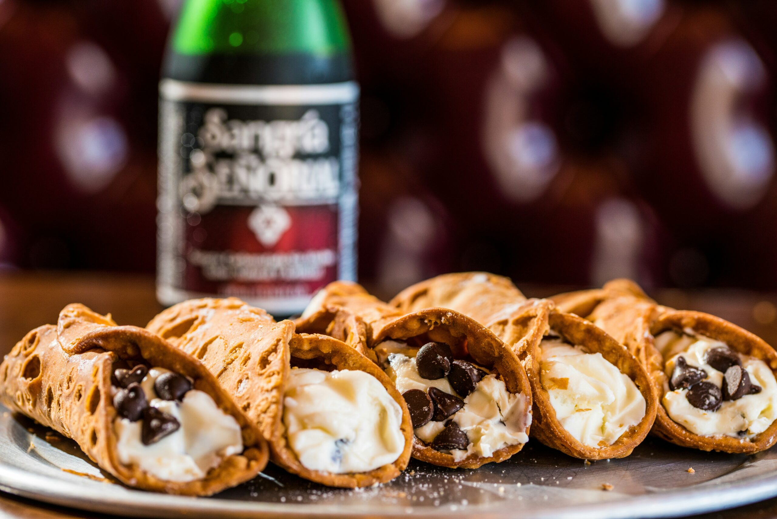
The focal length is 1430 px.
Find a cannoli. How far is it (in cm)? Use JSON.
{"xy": [298, 391], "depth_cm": 34.2}
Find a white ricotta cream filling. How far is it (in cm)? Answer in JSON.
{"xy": [476, 414], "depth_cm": 36.0}
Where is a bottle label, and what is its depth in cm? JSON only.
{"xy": [257, 191], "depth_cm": 48.8}
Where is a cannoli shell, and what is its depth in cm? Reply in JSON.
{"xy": [266, 372], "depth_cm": 34.2}
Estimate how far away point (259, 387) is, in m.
0.341
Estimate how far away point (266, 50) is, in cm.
48.9
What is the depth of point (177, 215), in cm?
50.2
